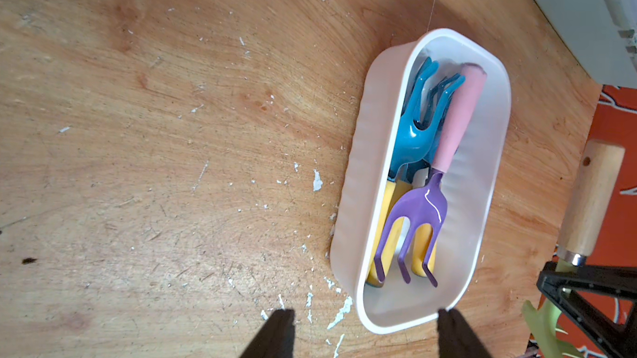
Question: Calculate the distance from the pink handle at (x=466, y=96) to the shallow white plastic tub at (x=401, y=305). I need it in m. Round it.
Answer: 0.20 meters

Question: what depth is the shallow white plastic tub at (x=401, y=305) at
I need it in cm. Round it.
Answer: 30 centimeters

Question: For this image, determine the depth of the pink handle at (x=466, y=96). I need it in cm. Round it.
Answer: 31 centimeters

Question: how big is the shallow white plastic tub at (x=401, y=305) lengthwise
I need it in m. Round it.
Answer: 0.24 meters

